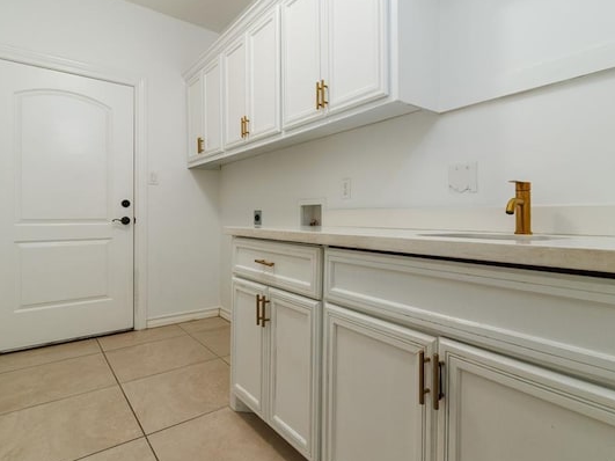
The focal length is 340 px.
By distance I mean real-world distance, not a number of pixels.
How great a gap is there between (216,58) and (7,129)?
147 centimetres

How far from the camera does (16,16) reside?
2315 mm

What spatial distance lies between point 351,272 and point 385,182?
80 centimetres

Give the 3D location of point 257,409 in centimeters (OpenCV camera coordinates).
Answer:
(-20, 72, 136)

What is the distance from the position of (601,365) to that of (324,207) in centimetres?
155

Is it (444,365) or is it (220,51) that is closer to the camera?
(444,365)

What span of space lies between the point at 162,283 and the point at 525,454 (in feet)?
9.17

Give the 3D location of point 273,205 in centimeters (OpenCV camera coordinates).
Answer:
(-24, -18, 245)

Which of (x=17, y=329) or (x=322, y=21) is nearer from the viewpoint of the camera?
(x=322, y=21)

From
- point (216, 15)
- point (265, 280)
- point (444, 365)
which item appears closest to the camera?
point (444, 365)

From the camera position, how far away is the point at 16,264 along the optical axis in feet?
7.68

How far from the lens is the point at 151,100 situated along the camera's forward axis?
2.81 metres

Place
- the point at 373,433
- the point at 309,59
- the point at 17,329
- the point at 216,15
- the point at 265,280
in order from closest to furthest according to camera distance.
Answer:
the point at 373,433 → the point at 265,280 → the point at 309,59 → the point at 17,329 → the point at 216,15

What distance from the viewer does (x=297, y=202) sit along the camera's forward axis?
2222 millimetres

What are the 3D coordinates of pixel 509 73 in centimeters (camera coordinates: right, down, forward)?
(74, -57, 123)

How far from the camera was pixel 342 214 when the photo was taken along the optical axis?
6.14 feet

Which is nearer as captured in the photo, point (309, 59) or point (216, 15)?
point (309, 59)

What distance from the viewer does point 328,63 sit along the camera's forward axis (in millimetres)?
1532

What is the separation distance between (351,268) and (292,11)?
1437 millimetres

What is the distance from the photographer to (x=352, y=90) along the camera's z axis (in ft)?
4.69

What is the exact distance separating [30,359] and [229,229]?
1.80 m

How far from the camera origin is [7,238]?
230cm

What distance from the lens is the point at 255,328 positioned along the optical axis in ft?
4.53
